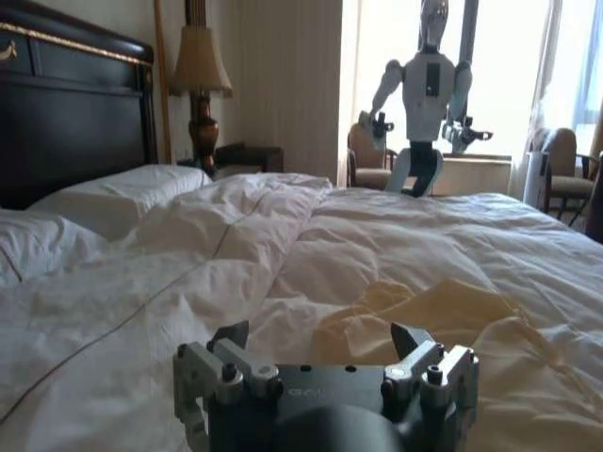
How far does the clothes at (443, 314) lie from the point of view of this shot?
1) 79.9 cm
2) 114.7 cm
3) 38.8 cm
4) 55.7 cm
4
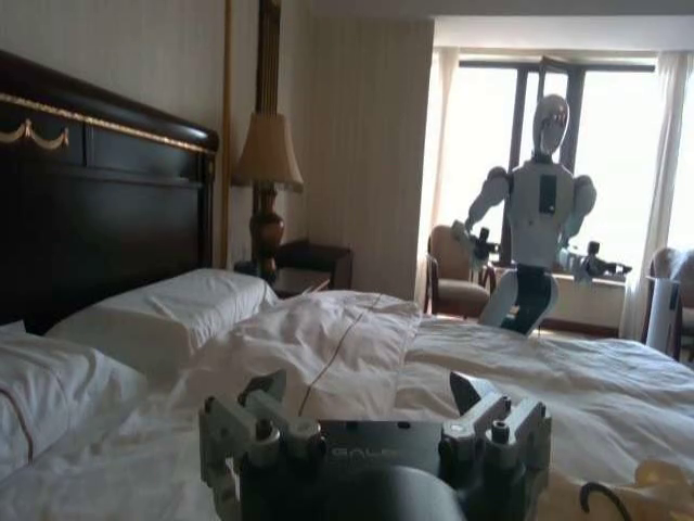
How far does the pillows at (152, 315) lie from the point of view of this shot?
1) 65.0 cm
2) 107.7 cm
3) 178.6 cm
2
